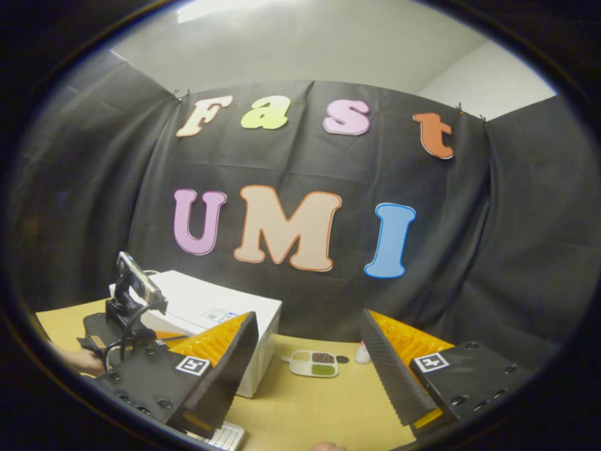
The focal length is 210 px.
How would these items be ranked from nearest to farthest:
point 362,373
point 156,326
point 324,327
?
point 156,326
point 362,373
point 324,327

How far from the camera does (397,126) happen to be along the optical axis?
64.8 cm

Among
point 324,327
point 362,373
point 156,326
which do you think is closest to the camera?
point 156,326

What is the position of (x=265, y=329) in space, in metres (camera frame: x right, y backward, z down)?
(-0.079, -0.377, 0.258)

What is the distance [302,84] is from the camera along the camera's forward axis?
721mm

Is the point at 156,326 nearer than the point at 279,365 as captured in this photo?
Yes

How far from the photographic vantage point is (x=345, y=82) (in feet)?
2.28

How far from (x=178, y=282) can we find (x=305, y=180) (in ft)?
1.90

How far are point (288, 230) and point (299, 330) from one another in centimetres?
45.4

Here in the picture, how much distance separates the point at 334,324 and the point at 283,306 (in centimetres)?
21.6

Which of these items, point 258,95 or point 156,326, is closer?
point 156,326

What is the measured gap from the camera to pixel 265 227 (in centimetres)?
69.7

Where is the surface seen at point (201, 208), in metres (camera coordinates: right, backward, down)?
(-0.407, -0.742, -0.079)

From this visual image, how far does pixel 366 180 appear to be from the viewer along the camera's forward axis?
0.67 m

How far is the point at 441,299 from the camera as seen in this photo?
2.047 feet

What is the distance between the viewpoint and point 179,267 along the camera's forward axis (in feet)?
2.45

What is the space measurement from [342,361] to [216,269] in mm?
627

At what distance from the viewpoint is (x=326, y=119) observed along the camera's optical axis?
695 mm

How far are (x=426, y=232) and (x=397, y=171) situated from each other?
280 mm

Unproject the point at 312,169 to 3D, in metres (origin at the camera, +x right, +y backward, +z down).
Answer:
(0.043, -0.690, -0.229)

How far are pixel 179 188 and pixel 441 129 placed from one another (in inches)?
46.89

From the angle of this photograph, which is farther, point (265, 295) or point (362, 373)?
point (265, 295)

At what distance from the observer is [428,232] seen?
637 millimetres
